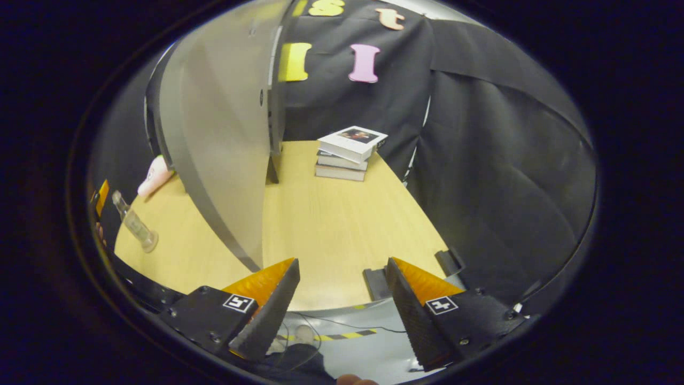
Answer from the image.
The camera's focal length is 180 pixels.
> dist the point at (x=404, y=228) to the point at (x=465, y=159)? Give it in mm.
Approximately 622mm.
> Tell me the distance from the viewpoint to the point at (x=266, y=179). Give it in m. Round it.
0.49m.
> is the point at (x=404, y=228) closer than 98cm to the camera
Yes
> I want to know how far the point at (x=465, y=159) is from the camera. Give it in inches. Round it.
It's about 27in away.
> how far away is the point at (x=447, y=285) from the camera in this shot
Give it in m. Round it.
I'd estimate 0.09m.
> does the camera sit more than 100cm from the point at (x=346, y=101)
No
